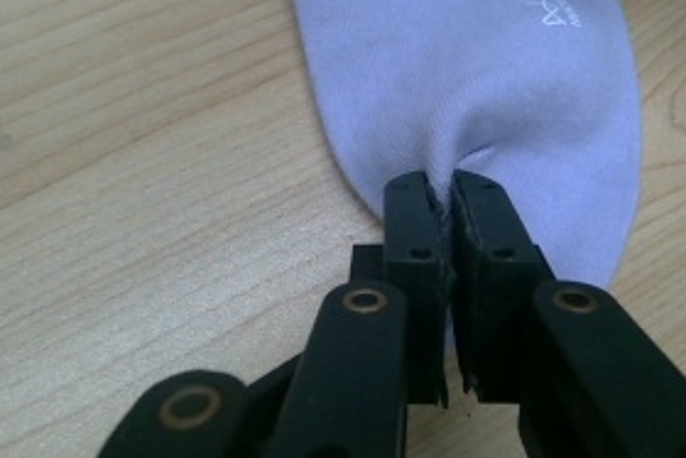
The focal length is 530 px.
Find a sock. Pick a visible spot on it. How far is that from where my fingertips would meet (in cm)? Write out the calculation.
Where the fingertips would meet: at (433, 216), depth ≈ 11.2 cm
Sock: at (461, 25), depth ≈ 10.8 cm
Forward = object depth − fingertip depth = 10.8 − 11.2 = -0.4 cm
Right of the fingertips ≈ 0.6 cm
Down from the fingertips ≈ -3.9 cm
Straight-line distance = √(forward² + right² + down²) = √((-0.4)² + 0.6² + (-3.9)²) = 4.0 cm
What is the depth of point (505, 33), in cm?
10.4
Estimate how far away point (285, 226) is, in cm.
11.4
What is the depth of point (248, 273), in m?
0.11
